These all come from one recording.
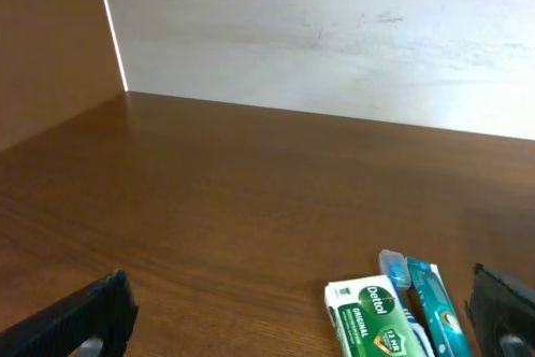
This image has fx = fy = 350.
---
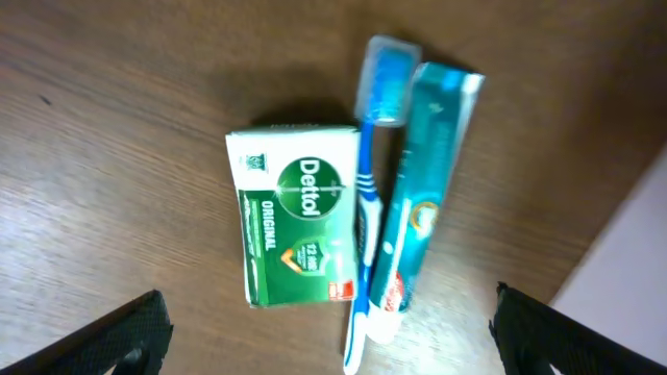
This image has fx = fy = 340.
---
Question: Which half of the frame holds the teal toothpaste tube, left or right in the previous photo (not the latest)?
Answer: right

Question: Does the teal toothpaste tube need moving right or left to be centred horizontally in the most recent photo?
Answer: left

